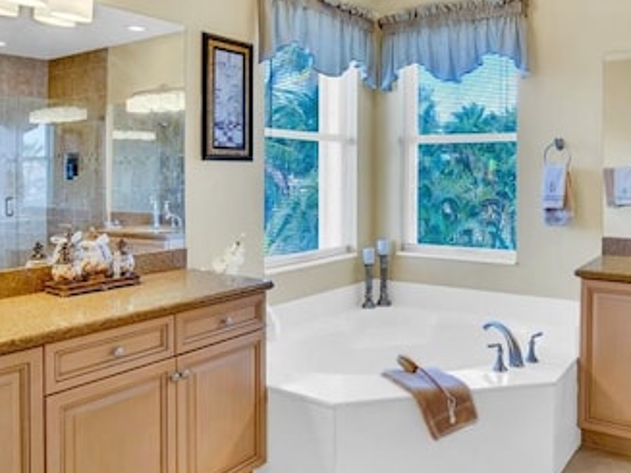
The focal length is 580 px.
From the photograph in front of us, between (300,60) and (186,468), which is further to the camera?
(300,60)

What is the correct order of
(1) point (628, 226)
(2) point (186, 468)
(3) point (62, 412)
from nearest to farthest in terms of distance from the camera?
(3) point (62, 412), (2) point (186, 468), (1) point (628, 226)

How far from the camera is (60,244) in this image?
2470 mm

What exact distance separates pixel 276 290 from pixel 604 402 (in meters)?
1.82

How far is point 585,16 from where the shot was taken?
2999mm

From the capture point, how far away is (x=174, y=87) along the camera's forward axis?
2.78 meters

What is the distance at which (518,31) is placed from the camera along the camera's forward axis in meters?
3.17

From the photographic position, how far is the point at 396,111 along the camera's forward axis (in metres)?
3.92

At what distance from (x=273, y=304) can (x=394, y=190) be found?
3.83 ft

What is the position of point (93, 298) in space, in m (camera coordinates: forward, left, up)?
(2.35, 0.79, -0.21)

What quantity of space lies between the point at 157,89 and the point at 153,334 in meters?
1.16

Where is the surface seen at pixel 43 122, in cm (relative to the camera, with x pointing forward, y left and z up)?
(239, 102, 45)

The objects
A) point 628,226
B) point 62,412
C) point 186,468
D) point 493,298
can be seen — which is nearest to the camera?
point 62,412

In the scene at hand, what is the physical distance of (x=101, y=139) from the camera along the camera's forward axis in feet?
8.43

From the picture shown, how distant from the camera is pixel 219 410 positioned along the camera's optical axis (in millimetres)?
2414

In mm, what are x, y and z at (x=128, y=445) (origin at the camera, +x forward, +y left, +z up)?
(2156, 594, -674)

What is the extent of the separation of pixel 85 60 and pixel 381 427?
6.24 feet

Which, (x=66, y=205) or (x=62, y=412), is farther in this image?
(x=66, y=205)

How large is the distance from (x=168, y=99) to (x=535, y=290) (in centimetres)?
229

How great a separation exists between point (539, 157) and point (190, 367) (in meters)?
2.24

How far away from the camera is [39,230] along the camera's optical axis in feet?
7.99

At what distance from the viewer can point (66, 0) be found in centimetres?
226

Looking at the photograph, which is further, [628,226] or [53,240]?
[628,226]
